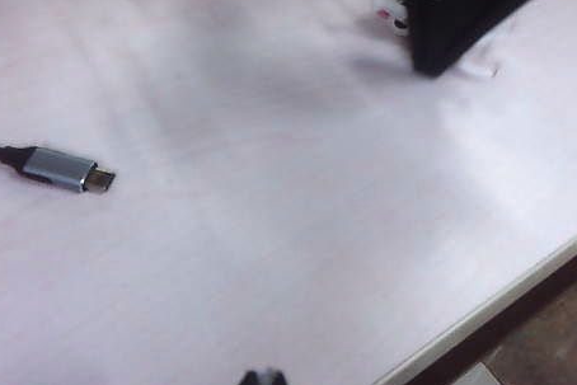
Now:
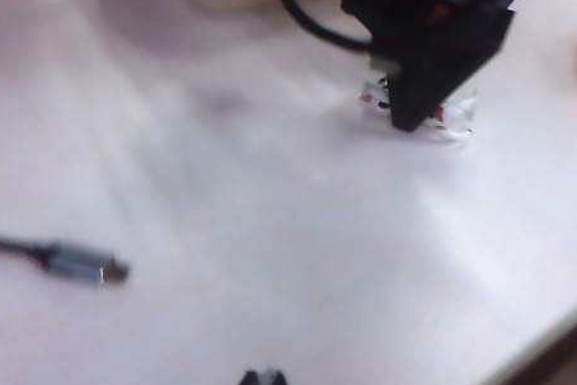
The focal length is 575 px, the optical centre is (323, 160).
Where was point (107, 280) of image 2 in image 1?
[89, 190]
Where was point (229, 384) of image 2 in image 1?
[221, 301]
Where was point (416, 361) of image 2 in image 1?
[421, 279]
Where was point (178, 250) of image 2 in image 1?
[166, 162]
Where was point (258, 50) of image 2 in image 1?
out of view
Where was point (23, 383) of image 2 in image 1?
out of view
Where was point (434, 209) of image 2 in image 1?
[445, 120]
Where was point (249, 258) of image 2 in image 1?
[243, 171]
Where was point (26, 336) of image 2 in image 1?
[1, 249]
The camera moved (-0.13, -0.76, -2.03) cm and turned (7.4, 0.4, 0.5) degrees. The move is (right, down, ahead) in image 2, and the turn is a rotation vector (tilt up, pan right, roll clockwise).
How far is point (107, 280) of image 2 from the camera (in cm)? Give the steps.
Same point in image 1: (89, 190)
Lens distortion: small
With the camera's turn undone = (89, 190) rotated by (-7.4, -0.4, -0.5) degrees = (81, 268)
Parallax in x = 81 - 107 = -26 px
Pixels from centre = 81 - 323 = -242 px
Depth = (focal length * move right - pixels from centre * move ahead) / parallax = (575 * (-0.13) - (-242) * (-2.03)) / (-26) = (-74.75 - 491.26) / (-26) = -566.01 / (-26) = 21.8 cm
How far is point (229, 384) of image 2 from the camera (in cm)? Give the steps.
Same point in image 1: (221, 301)
Lens distortion: small
With the camera's turn undone = (221, 301) rotated by (-7.4, -0.4, -0.5) degrees = (214, 384)
Parallax in x = 214 - 229 = -15 px
Pixels from centre = 214 - 323 = -109 px
Depth = (focal length * move right - pixels from centre * move ahead) / parallax = (575 * (-0.13) - (-109) * (-2.03)) / (-15) = (-74.75 - 221.27) / (-15) = -296.02 / (-15) = 19.7 cm
